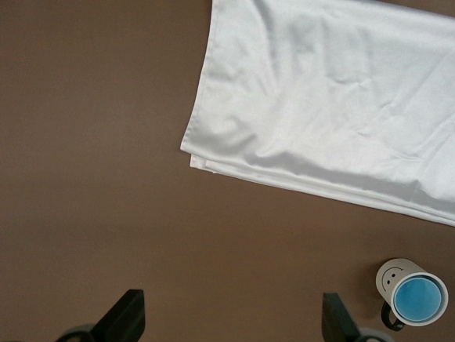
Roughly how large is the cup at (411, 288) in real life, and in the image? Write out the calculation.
Real size ≈ 11.0 cm
Opposite edges: (407, 260), (418, 326)
Size in the image = √((418 - 407)² + (326 - 260)²) = 67 px
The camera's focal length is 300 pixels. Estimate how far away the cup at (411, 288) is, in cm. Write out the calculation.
Depth = focal length · real size / size in the image = 300 · 11.0 / 67 = 49.3 cm
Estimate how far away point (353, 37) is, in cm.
53.6
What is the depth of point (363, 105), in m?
0.549
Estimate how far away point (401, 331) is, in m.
0.598
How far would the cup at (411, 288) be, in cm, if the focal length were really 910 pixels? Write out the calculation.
Depth = focal length · real size / size in the image = 910 · 11.0 / 67 = 149.4 cm
